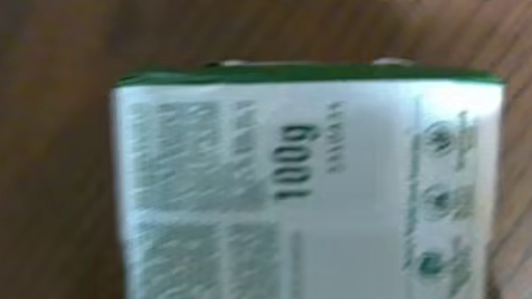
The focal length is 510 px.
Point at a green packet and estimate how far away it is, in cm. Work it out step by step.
Pixel: (307, 168)
Edge pixels: (126, 261), (484, 261)
Apparent size = 484 - 126 = 358 px
Actual size ≈ 5.1 cm
Depth = focal length × actual size / apparent size = 510 × 5.1 / 358 = 7.3 cm
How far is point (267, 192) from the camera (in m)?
0.070
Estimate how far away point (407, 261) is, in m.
0.070
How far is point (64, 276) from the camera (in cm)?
10.4
